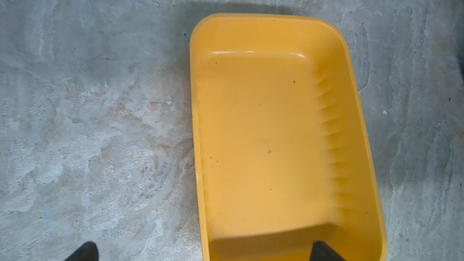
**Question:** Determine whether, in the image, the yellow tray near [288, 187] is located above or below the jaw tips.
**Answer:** above

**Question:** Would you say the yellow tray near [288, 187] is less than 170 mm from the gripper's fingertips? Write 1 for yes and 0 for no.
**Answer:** 0

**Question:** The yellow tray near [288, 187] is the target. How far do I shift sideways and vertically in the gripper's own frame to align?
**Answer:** right by 136 mm / down by 144 mm

